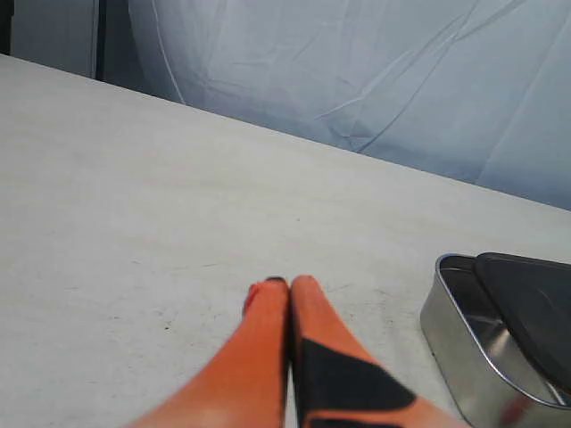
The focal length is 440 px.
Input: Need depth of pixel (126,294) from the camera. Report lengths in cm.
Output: Somewhere near 33.9 cm.
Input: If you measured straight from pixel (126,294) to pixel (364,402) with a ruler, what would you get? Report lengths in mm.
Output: About 309 mm.
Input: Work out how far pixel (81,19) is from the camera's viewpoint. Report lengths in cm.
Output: Close to 97.0 cm.
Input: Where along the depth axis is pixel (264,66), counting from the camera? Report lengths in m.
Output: 0.703 m, roughly.
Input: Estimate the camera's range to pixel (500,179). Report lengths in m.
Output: It's 0.792 m away.
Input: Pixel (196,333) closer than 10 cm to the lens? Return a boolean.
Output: false
